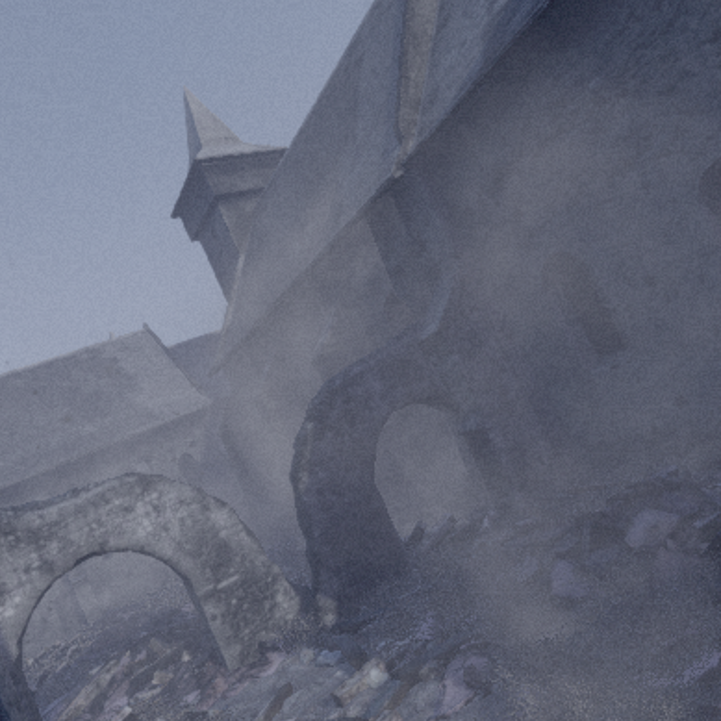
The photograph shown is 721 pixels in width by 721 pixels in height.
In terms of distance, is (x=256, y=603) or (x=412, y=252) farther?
(x=412, y=252)

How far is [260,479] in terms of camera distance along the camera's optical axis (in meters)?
22.3

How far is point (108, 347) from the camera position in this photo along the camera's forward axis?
32720mm

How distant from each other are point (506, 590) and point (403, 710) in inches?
81.0

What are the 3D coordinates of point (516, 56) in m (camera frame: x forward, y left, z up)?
(9.86, -2.49, 4.91)

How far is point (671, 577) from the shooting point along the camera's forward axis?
6.05 metres

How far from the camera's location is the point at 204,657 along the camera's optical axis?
10.9 meters

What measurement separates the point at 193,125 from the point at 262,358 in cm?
1301

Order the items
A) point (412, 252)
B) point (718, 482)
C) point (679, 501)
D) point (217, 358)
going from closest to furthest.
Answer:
point (679, 501), point (718, 482), point (412, 252), point (217, 358)

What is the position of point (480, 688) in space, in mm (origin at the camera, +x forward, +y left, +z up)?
(6139, -1228, -3385)

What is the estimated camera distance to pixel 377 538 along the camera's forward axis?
1064cm

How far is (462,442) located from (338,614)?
4.94 meters

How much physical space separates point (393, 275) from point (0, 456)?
870 inches

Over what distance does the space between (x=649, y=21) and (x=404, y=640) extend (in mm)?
8907

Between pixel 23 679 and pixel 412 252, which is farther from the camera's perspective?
pixel 412 252

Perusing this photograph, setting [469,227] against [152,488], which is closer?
[152,488]

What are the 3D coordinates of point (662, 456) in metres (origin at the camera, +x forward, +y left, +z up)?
(9.96, -4.90, -1.58)

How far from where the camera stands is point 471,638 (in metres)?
7.11

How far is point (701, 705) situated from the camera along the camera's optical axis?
14.5 feet

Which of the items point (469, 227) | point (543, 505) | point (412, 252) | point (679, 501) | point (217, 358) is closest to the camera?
point (679, 501)

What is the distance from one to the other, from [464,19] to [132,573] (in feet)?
82.2

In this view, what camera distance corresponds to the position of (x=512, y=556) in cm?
868

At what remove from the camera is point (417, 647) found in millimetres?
7465
